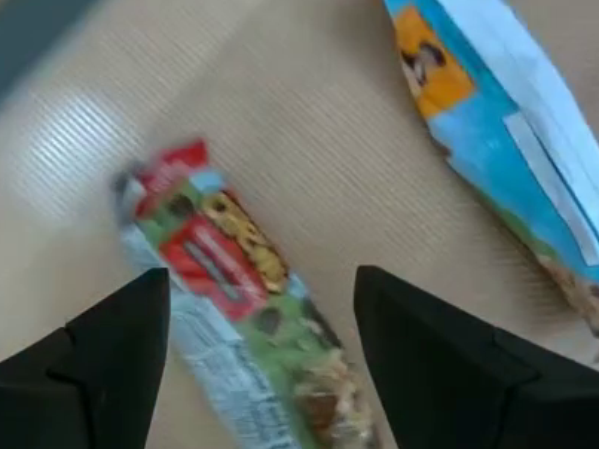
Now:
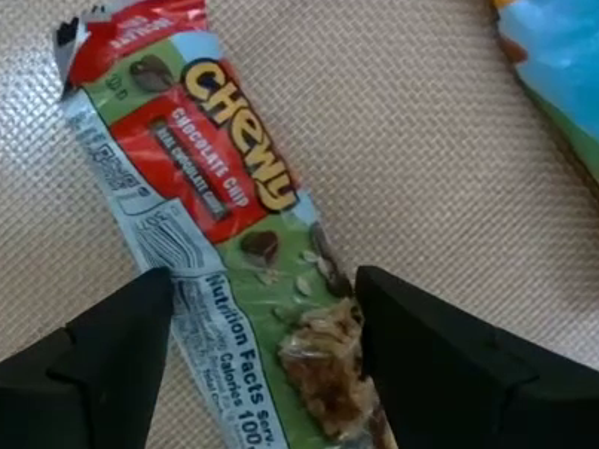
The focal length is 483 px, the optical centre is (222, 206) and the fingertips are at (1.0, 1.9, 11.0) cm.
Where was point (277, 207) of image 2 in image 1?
[277, 289]
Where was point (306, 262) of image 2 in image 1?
[302, 326]
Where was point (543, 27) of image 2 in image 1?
[459, 132]
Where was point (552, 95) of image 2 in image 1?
[475, 180]
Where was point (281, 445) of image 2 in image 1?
out of view
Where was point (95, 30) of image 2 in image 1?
[141, 180]
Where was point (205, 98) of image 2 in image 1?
[218, 218]
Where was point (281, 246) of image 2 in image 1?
[282, 316]
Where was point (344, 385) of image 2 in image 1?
[343, 416]
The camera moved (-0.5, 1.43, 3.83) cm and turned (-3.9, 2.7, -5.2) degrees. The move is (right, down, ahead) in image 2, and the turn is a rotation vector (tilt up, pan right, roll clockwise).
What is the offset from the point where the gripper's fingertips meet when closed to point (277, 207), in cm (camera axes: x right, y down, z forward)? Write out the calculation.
Match in image 1: (277, 289)
Lens distortion: small
With the camera's turn undone = (277, 289) rotated by (3.9, -2.7, 5.2) degrees = (248, 259)
Disparity in y = 259 - 207 = 52 px
Pixels from centre = 259 - 206 = 53 px
Depth = (focal length * move down - pixels from centre * move ahead) / disparity = (483 * 1.43 - 53 * 3.83) / 52 = (690.69 - 202.99) / 52 = 487.7 / 52 = 9.4 cm
Right of the camera = (x - centre x) * depth / focal length = (277 - 222) * 9.4 / 483 = 1.1 cm
Down from the camera = (y - centre y) * depth / focal length = (207 - 206) * 9.4 / 483 = 0.0 cm
From the fingertips = (right, down, depth) - fingertips = (1.1, 0.0, 9.4) - (1.0, 1.9, 11.0) = (0.1, -1.9, -1.6) cm
Between the fingers? no
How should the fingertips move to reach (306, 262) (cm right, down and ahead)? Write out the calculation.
Match in image 1: (302, 326)
Lens distortion: small
With the camera's turn undone = (302, 326) rotated by (3.9, -2.7, 5.2) degrees = (268, 297)
Disparity in x = 268 - 306 = -38 px
Pixels from centre = 268 - 222 = 46 px
Depth = (focal length * move right - pixels from centre * move ahead) / disparity = (483 * (-0.5) - 46 * 3.83) / (-38) = (-241.5 - 176.18) / (-38) = -417.68 / (-38) = 11.0 cm
Right of the camera = (x - centre x) * depth / focal length = (306 - 222) * 11.0 / 483 = 1.9 cm
Down from the camera = (y - centre y) * depth / focal length = (262 - 206) * 11.0 / 483 = 1.3 cm
From the fingertips = (right, down, depth) - fingertips = (1.9, 1.3, 11.0) - (1.0, 1.9, 11.0) = (0.9, -0.6, 0.0) cm
Between the fingers? yes
